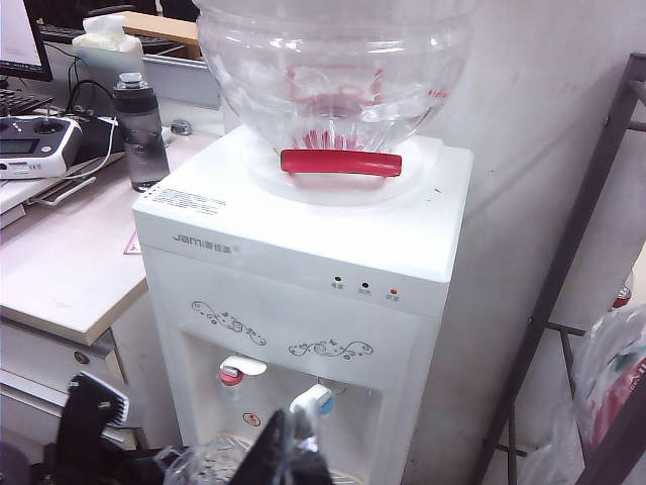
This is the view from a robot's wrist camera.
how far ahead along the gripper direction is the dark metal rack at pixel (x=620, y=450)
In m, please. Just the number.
0.15
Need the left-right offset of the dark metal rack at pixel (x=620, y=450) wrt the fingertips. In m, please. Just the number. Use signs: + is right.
0.22
